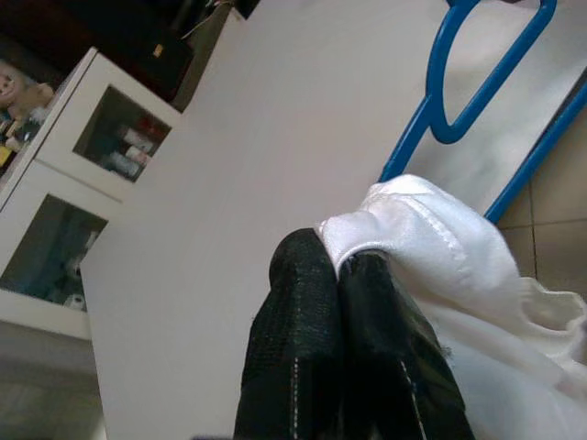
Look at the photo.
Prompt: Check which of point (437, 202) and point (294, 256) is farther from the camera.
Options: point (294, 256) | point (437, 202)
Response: point (437, 202)

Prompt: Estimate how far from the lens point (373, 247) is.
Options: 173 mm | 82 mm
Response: 82 mm

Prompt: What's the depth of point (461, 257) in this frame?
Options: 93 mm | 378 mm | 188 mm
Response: 93 mm

